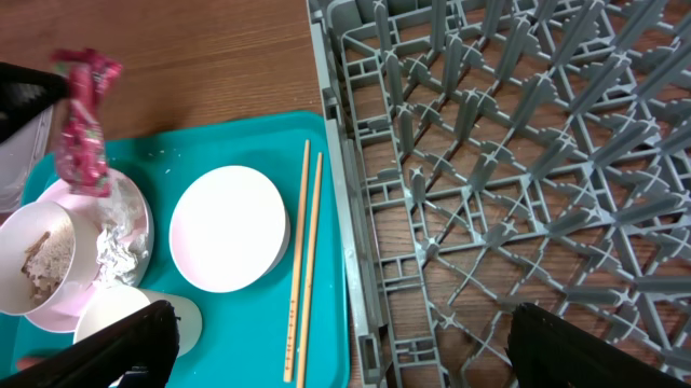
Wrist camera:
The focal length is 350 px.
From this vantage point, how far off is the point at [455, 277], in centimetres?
31.5 cm

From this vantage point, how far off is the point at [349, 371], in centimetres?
31.1 cm

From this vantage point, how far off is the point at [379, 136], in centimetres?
35.7 cm

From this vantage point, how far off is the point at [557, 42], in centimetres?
34.5 cm

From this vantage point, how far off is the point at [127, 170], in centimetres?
43.3 cm

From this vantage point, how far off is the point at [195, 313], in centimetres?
35.2 cm

